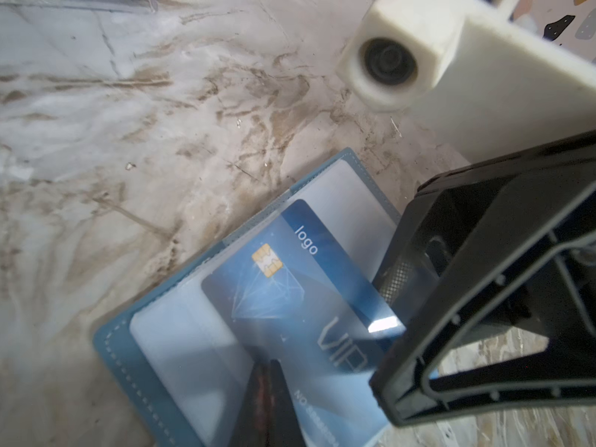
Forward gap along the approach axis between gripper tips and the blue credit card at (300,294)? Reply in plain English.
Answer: Ignoring sideways offset, the blue credit card at (300,294) is ahead of the fingertips along the approach axis by 1.9 cm.
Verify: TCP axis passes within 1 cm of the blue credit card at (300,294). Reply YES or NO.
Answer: NO
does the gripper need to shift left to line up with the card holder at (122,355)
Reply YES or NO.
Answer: YES
